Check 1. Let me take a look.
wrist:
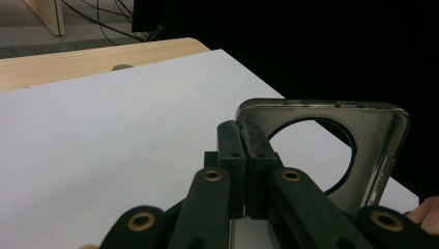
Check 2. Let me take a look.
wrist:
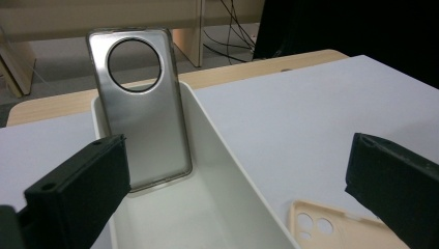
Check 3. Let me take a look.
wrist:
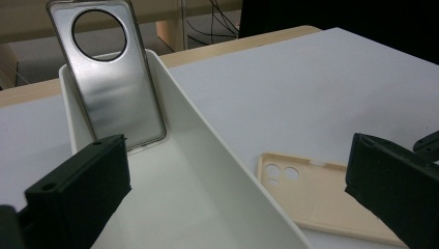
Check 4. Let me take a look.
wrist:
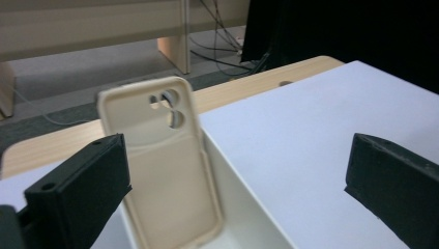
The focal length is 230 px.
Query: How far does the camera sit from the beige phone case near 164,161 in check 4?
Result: About 22.0 centimetres.
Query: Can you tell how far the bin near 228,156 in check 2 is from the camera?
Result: About 18.4 centimetres.
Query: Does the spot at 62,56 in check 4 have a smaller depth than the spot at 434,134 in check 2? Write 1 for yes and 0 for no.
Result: 0
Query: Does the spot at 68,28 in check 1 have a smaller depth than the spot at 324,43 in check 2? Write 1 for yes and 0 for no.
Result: 0
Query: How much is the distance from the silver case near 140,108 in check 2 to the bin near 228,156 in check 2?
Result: About 11.1 centimetres.
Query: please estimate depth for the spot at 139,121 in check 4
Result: About 20.3 centimetres.
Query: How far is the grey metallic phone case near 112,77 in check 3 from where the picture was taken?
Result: About 24.7 centimetres.
